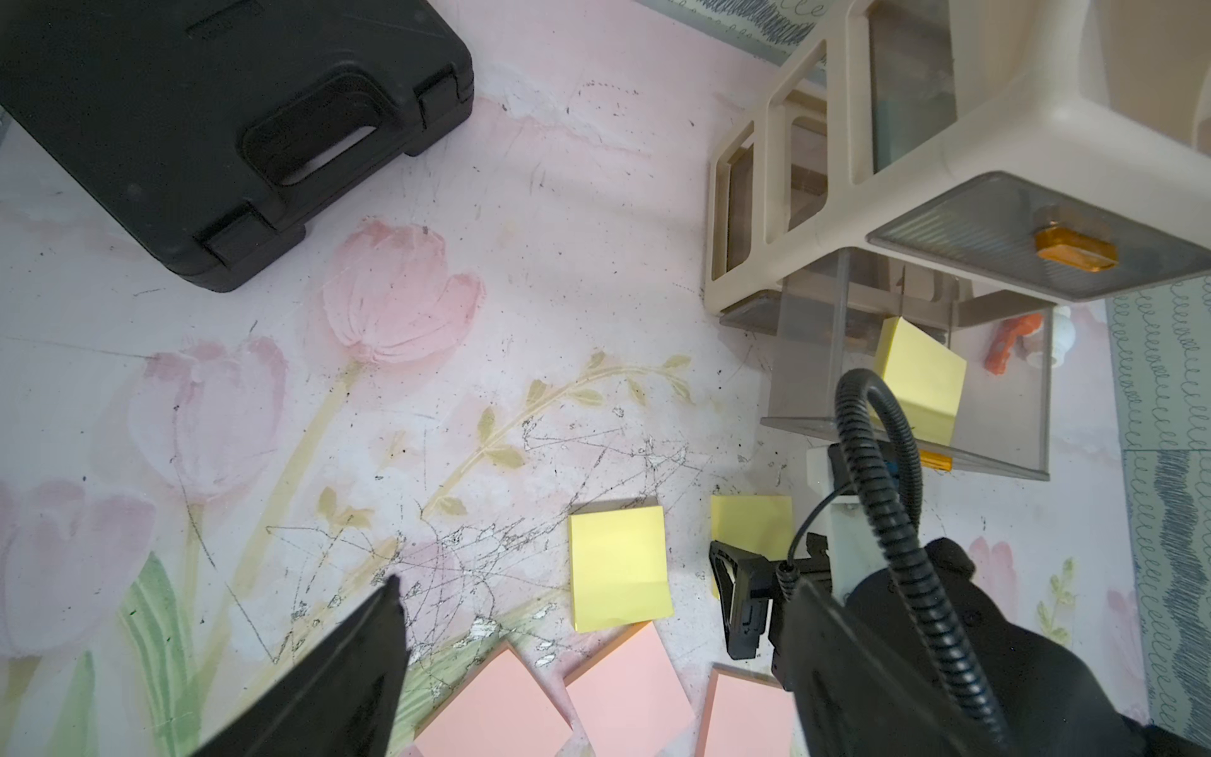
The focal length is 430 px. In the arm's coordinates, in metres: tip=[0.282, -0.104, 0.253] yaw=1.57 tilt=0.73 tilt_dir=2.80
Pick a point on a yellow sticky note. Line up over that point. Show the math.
Yellow sticky note: pixel (620, 563)
Where the gripper would land: (504, 509)
Gap right in the image ≈ 0.088 m
Gap up in the image ≈ -0.039 m
Image right, in the arm's axes = (cos(yaw), sin(yaw)) = (cos(1.57), sin(1.57)) = (0.001, 1.000)
Image up, in the arm's axes = (-sin(yaw), cos(yaw)) = (-1.000, 0.001)
Move = gap right · image right + gap up · image up = 0.088 · (0.001, 1.000) + (-0.039) · (-1.000, 0.001) = (0.039, 0.088) m
Goal = tip + move = (0.282, -0.104) + (0.039, 0.088) = (0.321, -0.016) m
Length of the move = √(0.039² + 0.088²) = 0.096 m
Lined up before moving (within 0.02 m)? 0.096 ≥ 0.02, so no
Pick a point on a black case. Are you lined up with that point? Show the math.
Black case: pixel (183, 101)
Where the gripper would land: (504, 509)
Gap right in the image ≈ -0.196 m
Gap up in the image ≈ 0.221 m
Image right, in the arm's axes = (cos(yaw), sin(yaw)) = (cos(1.57), sin(1.57)) = (0.001, 1.000)
Image up, in the arm's axes = (-sin(yaw), cos(yaw)) = (-1.000, 0.001)
Move = gap right · image right + gap up · image up = -0.196 · (0.001, 1.000) + 0.221 · (-1.000, 0.001) = (-0.221, -0.196) m
Goal = tip + move = (0.282, -0.104) + (-0.221, -0.196) = (0.061, -0.300) m
Length of the move = √((-0.221)² + (-0.196)²) = 0.295 m
Lined up (within 0.02 m)? 0.295 ≥ 0.02, so no
